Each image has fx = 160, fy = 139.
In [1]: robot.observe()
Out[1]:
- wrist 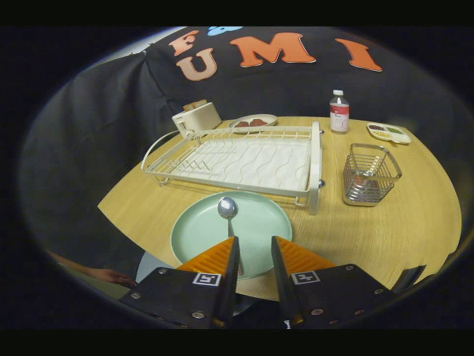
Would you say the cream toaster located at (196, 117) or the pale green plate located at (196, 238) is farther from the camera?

The cream toaster.

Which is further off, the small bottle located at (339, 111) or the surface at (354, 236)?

The small bottle located at (339, 111).

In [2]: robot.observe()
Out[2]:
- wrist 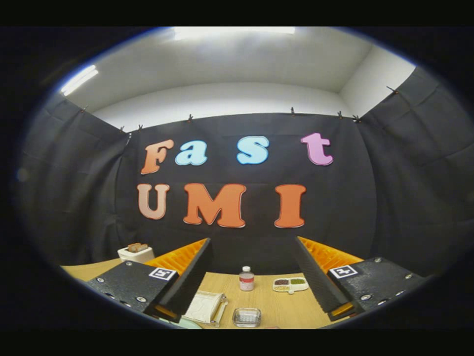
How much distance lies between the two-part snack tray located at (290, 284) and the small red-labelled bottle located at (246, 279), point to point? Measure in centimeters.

24 cm.

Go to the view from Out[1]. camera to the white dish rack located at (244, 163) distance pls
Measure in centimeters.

45 cm.

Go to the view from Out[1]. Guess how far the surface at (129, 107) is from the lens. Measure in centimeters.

85 cm.

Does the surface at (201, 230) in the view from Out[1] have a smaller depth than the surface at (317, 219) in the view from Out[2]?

Yes.

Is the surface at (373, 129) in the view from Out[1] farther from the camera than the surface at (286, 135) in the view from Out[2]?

No.

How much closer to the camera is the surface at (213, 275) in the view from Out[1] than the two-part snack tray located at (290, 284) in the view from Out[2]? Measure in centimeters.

53 cm.

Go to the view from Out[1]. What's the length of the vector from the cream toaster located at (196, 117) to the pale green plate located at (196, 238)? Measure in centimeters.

57 cm.

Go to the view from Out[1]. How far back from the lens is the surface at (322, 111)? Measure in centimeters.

58 cm.

